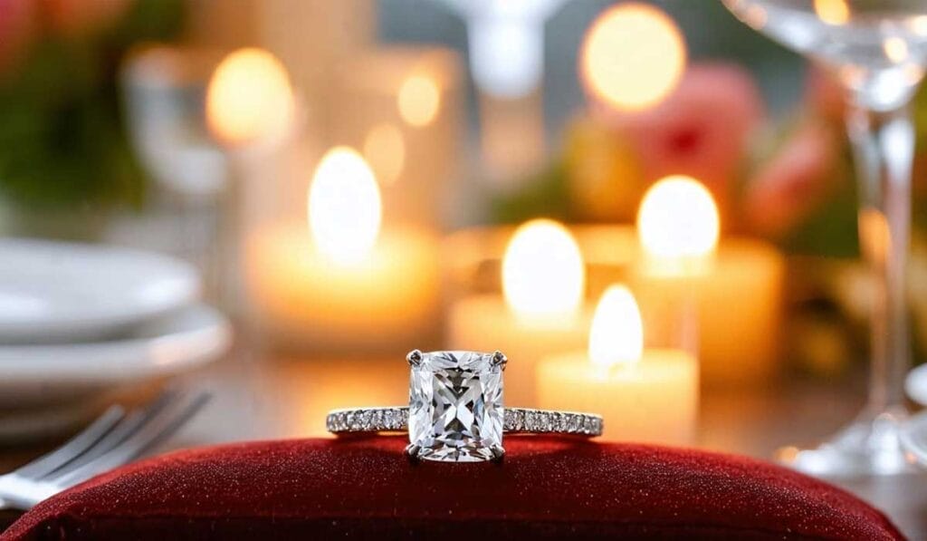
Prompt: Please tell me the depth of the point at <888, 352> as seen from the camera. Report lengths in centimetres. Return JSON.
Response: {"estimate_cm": 20.2}

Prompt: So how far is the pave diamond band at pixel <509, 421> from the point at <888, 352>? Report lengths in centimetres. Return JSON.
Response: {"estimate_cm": 5.9}

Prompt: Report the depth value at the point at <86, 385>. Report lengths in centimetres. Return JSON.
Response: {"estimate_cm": 19.4}

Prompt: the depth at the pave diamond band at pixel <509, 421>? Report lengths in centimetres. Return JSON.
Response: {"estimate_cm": 15.6}

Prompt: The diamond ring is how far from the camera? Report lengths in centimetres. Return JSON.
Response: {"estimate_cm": 15.3}

